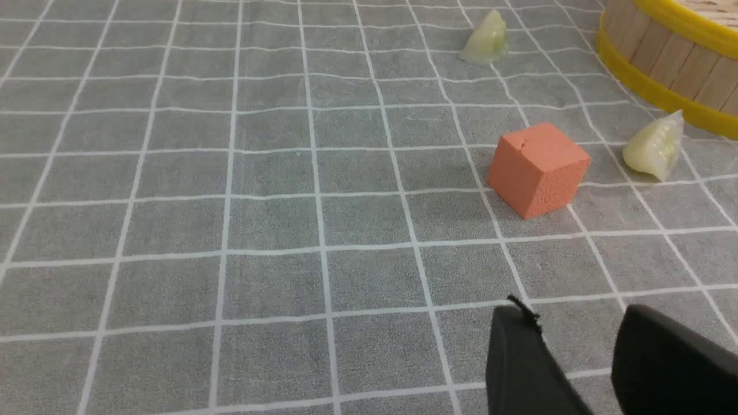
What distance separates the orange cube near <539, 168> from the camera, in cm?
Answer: Its depth is about 27 centimetres.
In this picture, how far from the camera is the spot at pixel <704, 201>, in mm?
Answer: The camera is 322 millimetres from the spot at pixel <704, 201>.
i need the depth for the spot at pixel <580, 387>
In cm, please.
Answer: I'd say 22 centimetres.
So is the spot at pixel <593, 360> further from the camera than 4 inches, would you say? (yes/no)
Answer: yes
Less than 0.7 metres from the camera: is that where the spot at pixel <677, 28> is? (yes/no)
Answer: yes
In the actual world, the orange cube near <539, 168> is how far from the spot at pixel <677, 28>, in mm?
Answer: It's about 182 millimetres.
